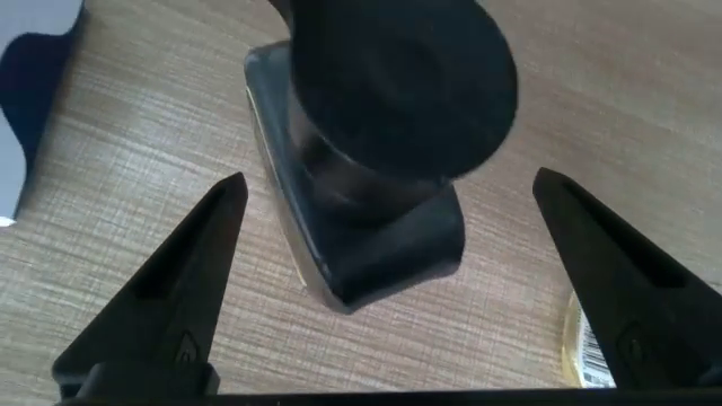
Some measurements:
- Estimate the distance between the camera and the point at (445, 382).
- Maybe 17.5 cm.
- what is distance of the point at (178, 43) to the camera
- Around 18.7 cm.
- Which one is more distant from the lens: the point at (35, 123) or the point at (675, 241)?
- Looks like the point at (675, 241).
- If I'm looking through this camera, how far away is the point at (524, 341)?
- 18.8 cm, roughly.
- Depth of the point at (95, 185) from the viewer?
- Around 16.5 cm.
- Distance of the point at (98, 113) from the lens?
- The depth is 17.1 cm.
